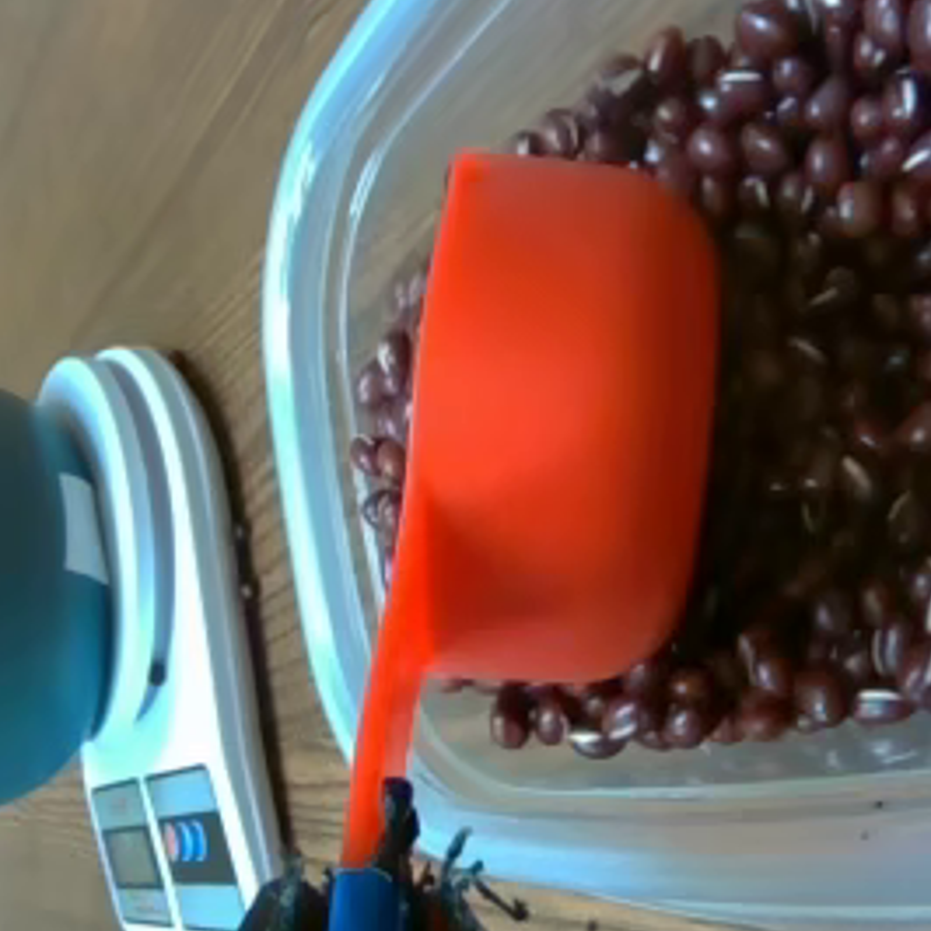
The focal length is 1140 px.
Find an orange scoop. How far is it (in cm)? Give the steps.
Position in the image: (565, 355)
Opposite edges: (403, 505), (694, 550)
Size in the image = √((694 − 403)² + (550 − 505)²) = 294 px
Actual size ≈ 3.2 cm
Distance from the camera = focal length × actual size / size in the image = 1140 × 3.2 / 294 = 12.4 cm
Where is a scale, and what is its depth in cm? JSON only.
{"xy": [169, 757], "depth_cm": 38.6}
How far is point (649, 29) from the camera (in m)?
0.15
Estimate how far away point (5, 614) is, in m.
0.34
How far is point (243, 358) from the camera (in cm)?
37.7
